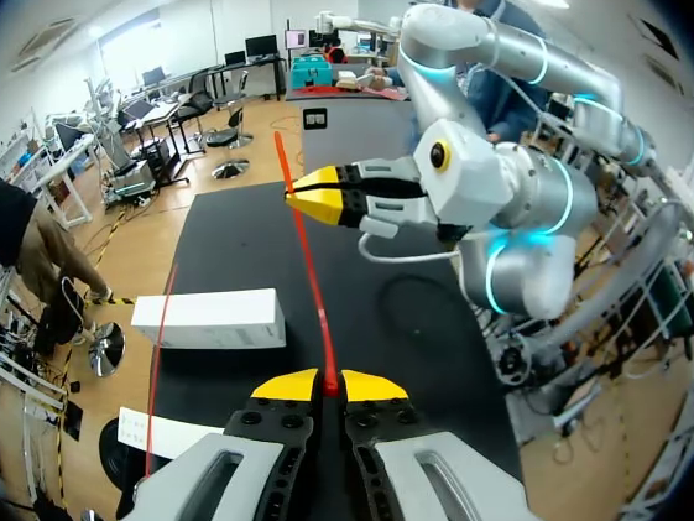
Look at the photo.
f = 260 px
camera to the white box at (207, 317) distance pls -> approximately 0.36 m
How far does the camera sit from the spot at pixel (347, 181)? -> approximately 0.22 m
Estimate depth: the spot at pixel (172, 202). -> approximately 1.94 m
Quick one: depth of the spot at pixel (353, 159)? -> approximately 1.79 m
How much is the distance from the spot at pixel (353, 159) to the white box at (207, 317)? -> approximately 1.66 m
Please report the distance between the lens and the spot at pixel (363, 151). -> approximately 1.75 m
